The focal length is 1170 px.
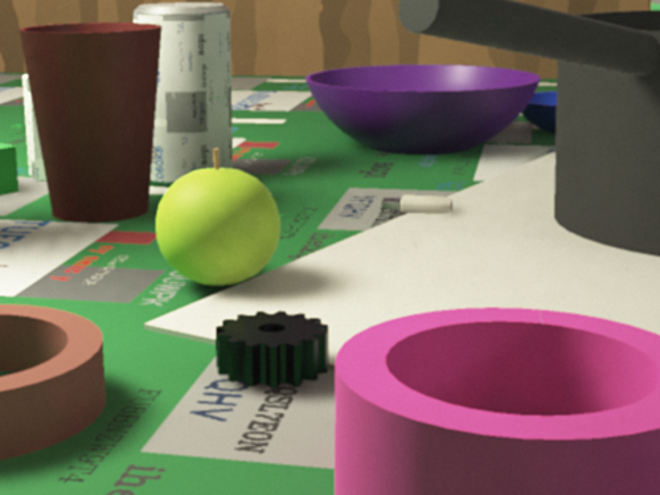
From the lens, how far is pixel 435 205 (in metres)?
0.713

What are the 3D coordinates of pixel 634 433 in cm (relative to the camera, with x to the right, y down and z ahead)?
(7.4, 4.5, 29.0)

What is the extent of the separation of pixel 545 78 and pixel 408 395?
44.98 inches

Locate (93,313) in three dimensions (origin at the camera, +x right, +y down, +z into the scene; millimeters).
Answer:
(-109, 30, 535)

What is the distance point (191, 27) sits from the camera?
0.774 m

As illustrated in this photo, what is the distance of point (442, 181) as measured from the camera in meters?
0.822

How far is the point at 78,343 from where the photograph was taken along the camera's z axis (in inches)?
16.64

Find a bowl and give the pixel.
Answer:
(422, 111)

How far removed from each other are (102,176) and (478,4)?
11.35 inches

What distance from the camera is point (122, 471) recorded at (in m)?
0.375

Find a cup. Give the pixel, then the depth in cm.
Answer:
(94, 115), 68.3 cm

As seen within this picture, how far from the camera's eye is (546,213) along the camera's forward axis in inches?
28.22

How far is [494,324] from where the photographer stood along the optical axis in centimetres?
37.3

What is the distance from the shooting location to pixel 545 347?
14.66 inches

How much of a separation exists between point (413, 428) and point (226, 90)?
1.763ft

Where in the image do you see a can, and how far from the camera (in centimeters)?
(191, 89), 78.4 centimeters

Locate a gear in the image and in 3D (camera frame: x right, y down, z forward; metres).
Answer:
(271, 348), at (-0.022, 0.038, 0.436)
